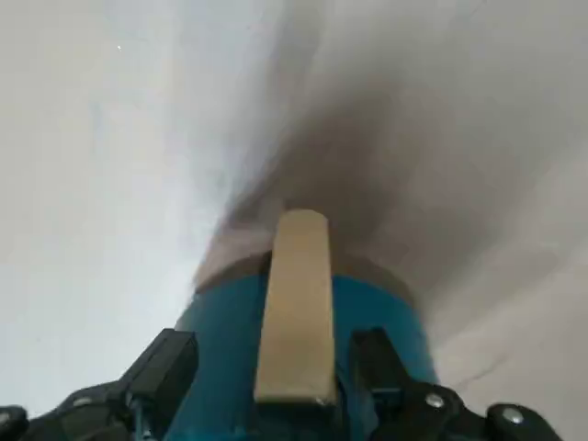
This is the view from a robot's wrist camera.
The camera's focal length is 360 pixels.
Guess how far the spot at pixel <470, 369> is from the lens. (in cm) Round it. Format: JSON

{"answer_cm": 37}

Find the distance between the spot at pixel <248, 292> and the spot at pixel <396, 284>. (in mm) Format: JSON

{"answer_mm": 123}

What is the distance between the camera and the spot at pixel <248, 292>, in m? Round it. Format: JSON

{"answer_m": 0.26}

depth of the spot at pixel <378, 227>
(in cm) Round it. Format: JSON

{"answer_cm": 26}

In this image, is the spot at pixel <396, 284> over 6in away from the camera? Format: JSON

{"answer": true}

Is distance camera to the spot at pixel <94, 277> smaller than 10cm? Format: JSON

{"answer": false}

